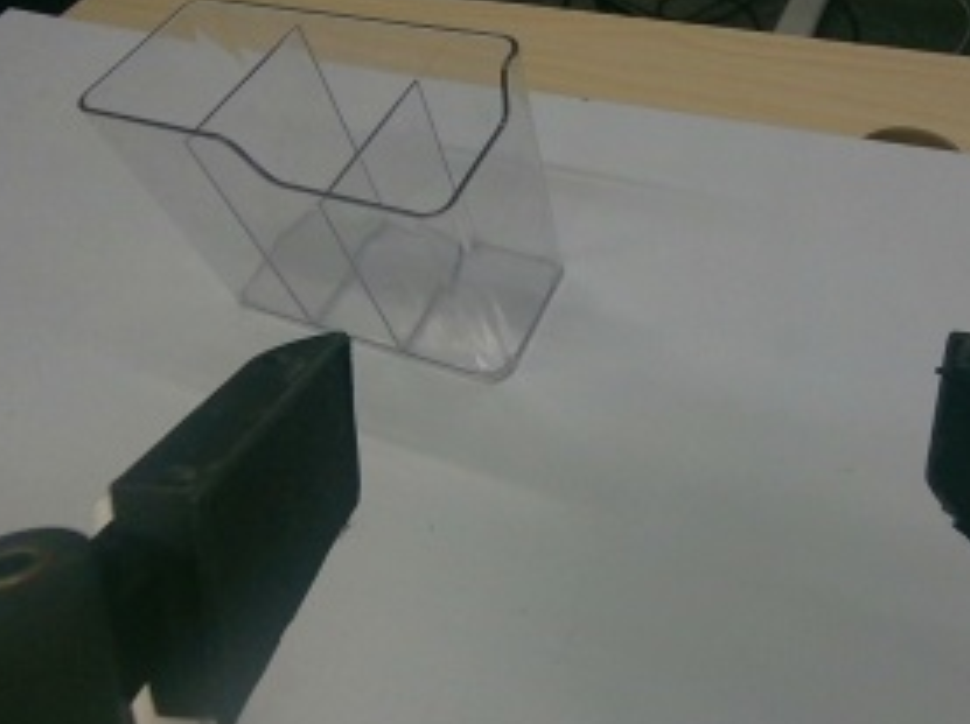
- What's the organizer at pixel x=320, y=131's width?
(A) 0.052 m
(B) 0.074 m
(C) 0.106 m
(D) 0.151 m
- D
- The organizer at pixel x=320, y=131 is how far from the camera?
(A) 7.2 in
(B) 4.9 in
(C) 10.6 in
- C
